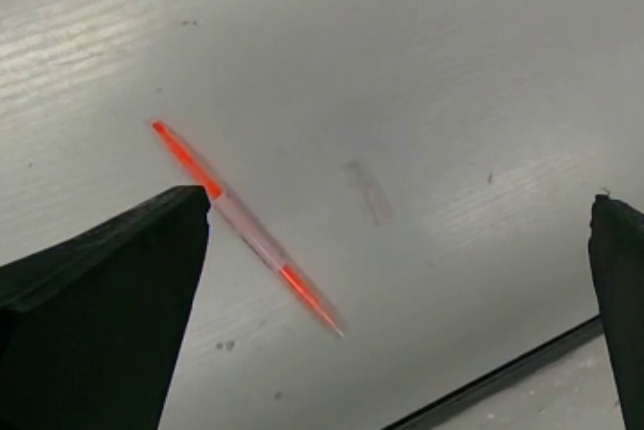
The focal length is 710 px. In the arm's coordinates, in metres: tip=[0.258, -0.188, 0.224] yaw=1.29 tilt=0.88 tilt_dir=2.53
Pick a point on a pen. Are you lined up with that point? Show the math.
Pen: pixel (229, 204)
Going straight down, the gripper lands at: (255, 135)
Error right in the picture ~ -0.012 m
Error up in the picture ~ -0.034 m
Picture right, in the arm's axes = (cos(yaw), sin(yaw)) = (cos(1.29), sin(1.29)) = (0.277, 0.961)
Picture up, in the arm's axes = (-sin(yaw), cos(yaw)) = (-0.961, 0.277)
Move = error right * picture right + error up * picture up = -0.012 * (0.277, 0.961) + (-0.034) * (-0.961, 0.277) = (0.029, -0.021) m
Target = tip + move = (0.258, -0.188) + (0.029, -0.021) = (0.287, -0.209) m
Length of the move = sqrt(0.029**2 + (-0.021)**2) = 0.036 m
Lined up (within 0.02 m)? 0.036 >= 0.02, so no
